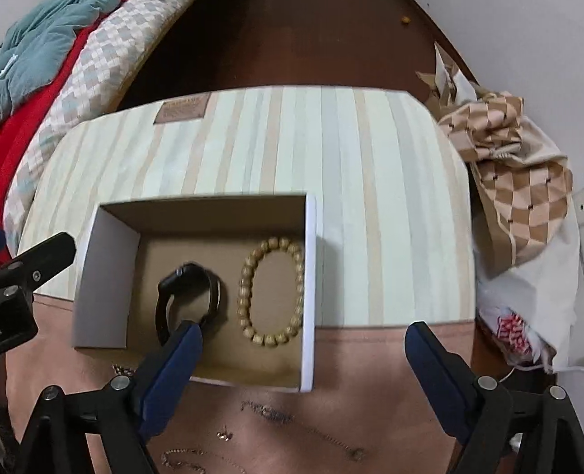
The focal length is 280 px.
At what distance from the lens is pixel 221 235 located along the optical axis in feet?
0.81

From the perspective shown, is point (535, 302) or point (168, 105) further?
point (535, 302)

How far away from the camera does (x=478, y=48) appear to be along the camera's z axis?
2.380ft

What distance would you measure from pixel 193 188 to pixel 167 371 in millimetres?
226

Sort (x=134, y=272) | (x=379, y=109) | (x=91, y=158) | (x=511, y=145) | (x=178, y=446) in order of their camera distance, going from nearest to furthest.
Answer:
(x=178, y=446), (x=134, y=272), (x=379, y=109), (x=91, y=158), (x=511, y=145)

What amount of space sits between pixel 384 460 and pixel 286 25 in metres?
1.62

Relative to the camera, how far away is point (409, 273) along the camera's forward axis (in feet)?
0.73

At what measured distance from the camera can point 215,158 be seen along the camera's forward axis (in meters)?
0.28

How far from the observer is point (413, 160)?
256 mm

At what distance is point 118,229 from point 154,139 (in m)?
0.14

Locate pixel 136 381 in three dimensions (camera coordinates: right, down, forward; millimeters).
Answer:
(-48, 44, 67)

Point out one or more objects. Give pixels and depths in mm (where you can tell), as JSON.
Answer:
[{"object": "open cardboard box", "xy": [106, 276], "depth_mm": 203}, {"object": "wooden bead bracelet", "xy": [271, 292]}, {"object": "black watch", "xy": [190, 299], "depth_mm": 232}, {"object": "checkered cloth bag", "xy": [513, 159], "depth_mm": 466}, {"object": "dark chain", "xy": [305, 427]}, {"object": "thin silver chain", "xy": [210, 470]}]

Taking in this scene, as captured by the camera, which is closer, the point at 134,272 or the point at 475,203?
the point at 134,272

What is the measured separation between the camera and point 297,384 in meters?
0.15

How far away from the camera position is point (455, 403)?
2.38 inches

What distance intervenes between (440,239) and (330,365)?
0.15m

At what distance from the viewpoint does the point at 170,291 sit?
0.22 meters

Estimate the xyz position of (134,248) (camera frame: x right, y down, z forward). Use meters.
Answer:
(-0.156, 0.010, 0.244)
